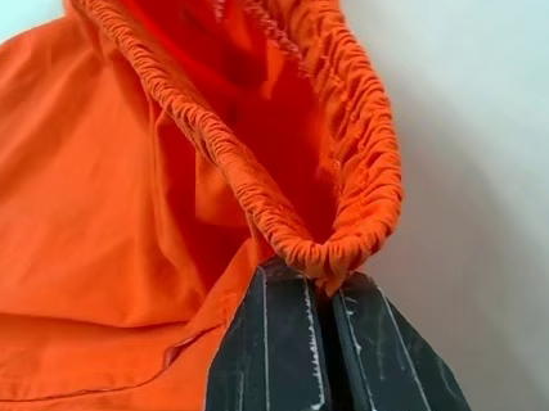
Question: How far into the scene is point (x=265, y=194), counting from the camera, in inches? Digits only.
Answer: 3.4

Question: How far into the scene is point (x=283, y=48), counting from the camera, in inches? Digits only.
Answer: 5.7

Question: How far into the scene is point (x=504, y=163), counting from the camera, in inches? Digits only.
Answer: 5.6

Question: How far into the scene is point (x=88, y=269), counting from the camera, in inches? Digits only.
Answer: 7.8

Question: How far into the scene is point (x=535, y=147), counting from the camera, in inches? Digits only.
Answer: 5.6

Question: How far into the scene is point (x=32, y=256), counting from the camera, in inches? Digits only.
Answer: 8.6

